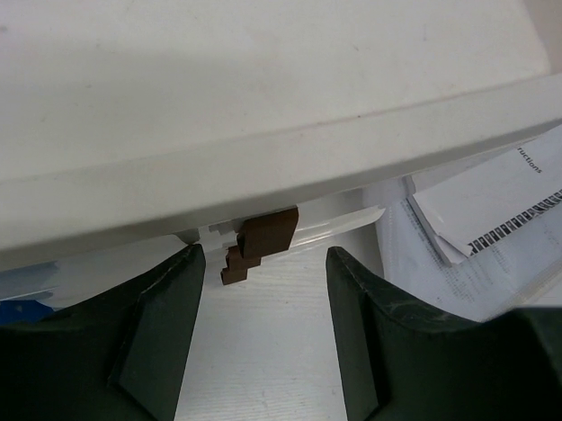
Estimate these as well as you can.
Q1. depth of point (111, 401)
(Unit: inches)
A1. 2.8 inches

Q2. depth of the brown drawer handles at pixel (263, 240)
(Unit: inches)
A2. 6.1 inches

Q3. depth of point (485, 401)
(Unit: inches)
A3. 1.7 inches

